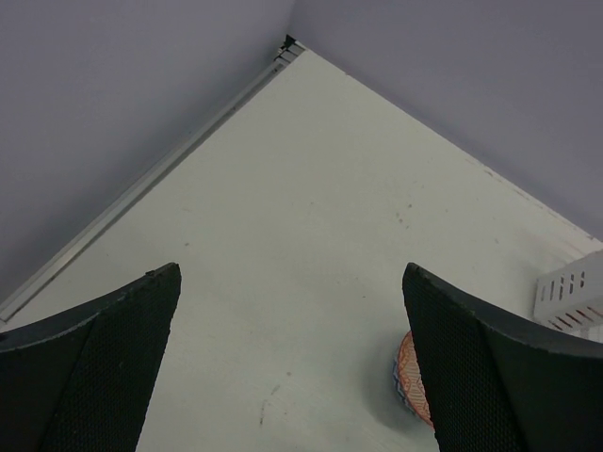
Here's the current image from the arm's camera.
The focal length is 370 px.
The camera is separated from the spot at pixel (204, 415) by 362 millimetres.
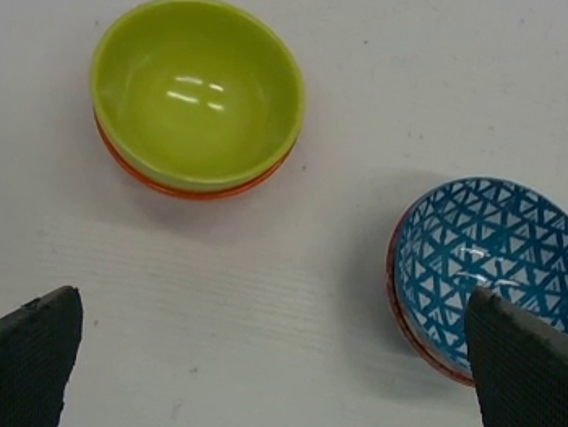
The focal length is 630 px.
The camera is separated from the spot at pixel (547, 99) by 440 millimetres.
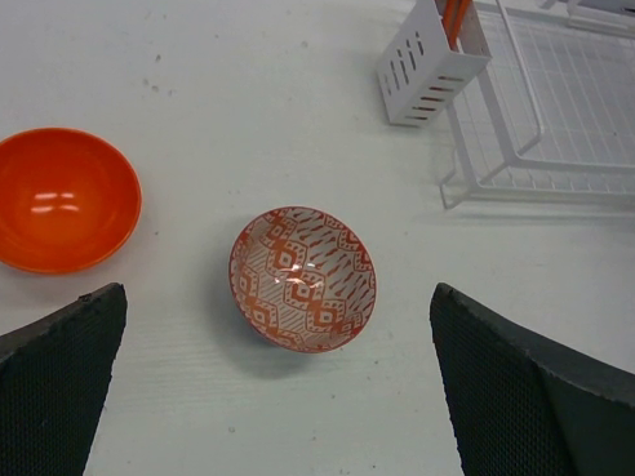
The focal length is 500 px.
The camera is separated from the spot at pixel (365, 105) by 549 millimetres.
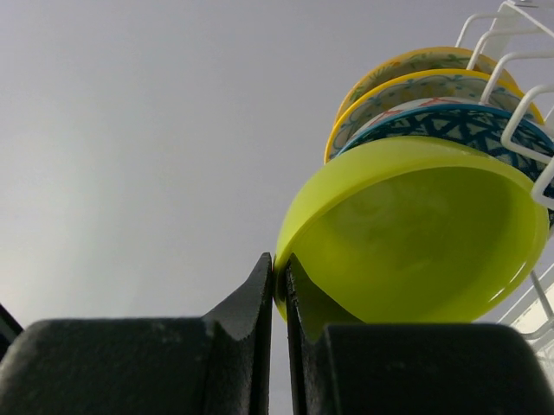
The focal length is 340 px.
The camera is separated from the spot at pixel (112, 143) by 538 millimetres.
